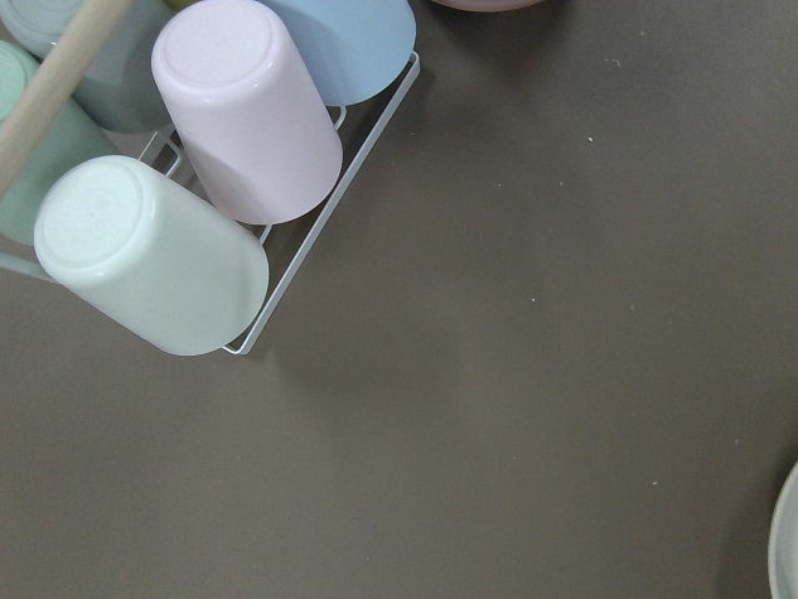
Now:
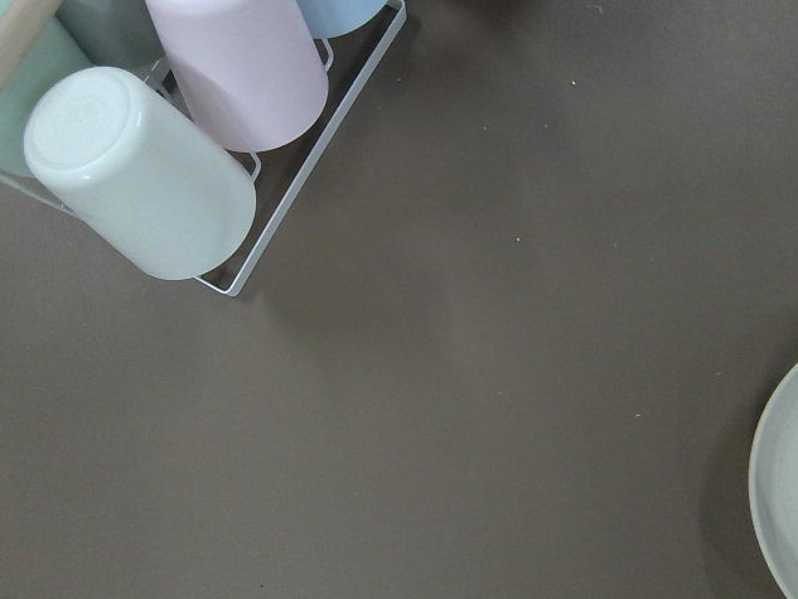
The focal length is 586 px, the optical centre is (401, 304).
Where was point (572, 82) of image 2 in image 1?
[589, 138]
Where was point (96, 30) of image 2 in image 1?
[107, 102]
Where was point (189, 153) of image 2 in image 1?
[203, 239]
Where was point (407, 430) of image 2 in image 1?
[420, 495]
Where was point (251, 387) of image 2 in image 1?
[262, 449]
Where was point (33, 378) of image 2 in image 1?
[43, 436]
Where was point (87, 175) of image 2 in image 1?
[99, 273]
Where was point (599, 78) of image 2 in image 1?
[616, 135]
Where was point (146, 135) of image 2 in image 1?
[160, 229]
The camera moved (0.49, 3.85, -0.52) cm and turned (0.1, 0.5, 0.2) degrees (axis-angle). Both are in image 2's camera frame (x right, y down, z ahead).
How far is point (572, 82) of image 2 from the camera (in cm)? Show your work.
Match in image 1: (589, 138)
Lens distortion: small
Corrected for the turn = (589, 138) rotated by (-0.1, -0.5, -0.2) degrees = (583, 139)
Shift in y = 139 - 82 = 57 px
Pixels from centre = 139 - 304 = -165 px
Depth = (focal length * move down - pixels from centre * move ahead) / shift = (586 * 3.85 - (-165) * (-0.52)) / 57 = (2256.1 - 85.8) / 57 = 2170.3 / 57 = 38.1 cm
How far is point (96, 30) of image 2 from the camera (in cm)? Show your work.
Match in image 1: (107, 102)
Lens distortion: small
Corrected for the turn = (107, 102) rotated by (-0.1, -0.5, -0.2) degrees = (100, 103)
Shift in y = 103 - 30 = 73 px
Pixels from centre = 103 - 304 = -201 px
Depth = (focal length * move down - pixels from centre * move ahead) / shift = (586 * 3.85 - (-201) * (-0.52)) / 73 = (2256.1 - 104.52) / 73 = 2151.58 / 73 = 29.5 cm
